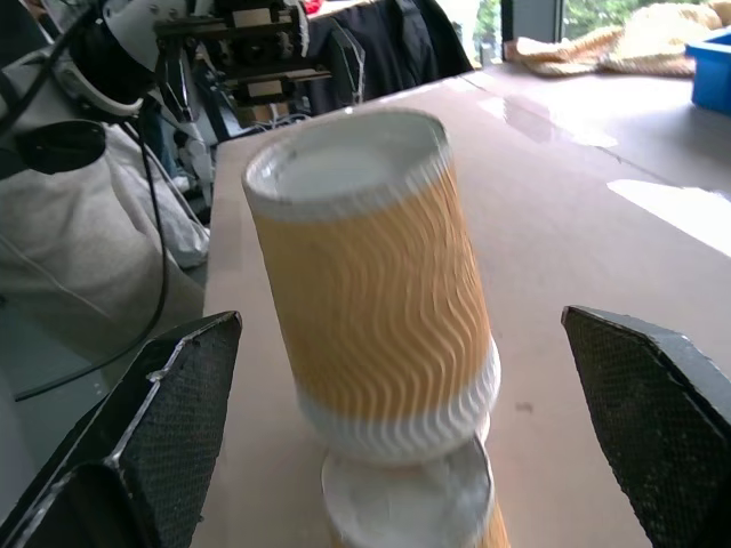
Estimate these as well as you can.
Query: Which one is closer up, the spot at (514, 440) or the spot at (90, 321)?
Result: The spot at (514, 440).
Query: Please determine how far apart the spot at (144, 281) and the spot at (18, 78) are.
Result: 11.2 inches.
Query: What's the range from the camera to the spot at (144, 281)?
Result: 22.1 inches.
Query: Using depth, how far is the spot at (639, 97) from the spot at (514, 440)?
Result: 17.8 inches.
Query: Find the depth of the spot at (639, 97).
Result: 19.2 inches.
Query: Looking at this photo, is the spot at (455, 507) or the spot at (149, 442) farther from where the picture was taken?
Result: The spot at (455, 507).
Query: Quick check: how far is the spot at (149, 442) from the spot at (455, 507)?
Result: 3.6 inches.
